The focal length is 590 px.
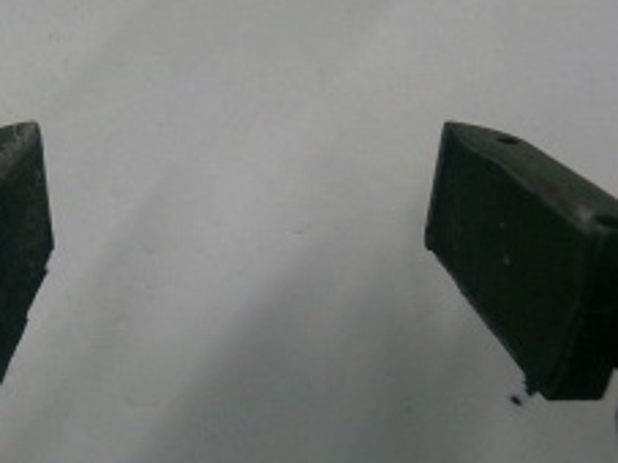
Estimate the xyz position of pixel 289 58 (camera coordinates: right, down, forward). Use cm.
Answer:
(-0.6, -4.8, 16.3)

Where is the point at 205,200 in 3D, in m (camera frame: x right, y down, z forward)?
(-0.026, -0.008, 0.145)

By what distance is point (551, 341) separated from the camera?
8.4 cm

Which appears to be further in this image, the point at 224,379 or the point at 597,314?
the point at 224,379

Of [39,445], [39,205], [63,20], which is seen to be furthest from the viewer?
[63,20]

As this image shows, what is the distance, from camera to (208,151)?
0.498 ft

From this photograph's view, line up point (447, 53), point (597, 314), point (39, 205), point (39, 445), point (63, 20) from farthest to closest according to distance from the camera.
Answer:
1. point (63, 20)
2. point (447, 53)
3. point (39, 445)
4. point (39, 205)
5. point (597, 314)

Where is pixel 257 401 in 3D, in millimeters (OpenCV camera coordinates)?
(-11, 33, 118)

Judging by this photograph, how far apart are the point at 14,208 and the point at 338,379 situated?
2.66 inches

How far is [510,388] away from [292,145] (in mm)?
72

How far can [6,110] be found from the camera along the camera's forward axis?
0.18 m

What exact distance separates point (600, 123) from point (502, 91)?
0.069 ft

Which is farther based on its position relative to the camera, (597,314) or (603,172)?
(603,172)

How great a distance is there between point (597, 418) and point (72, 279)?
11.2cm

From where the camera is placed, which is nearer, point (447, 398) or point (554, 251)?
point (554, 251)

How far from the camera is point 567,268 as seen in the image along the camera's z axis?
80mm

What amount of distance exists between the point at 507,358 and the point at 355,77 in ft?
0.26

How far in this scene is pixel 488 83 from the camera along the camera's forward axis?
145 millimetres

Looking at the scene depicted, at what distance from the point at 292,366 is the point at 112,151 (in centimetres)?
8.1

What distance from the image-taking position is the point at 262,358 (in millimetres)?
122

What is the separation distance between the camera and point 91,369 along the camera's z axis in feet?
0.42

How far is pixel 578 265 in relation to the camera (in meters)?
0.08

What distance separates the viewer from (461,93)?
0.14 m
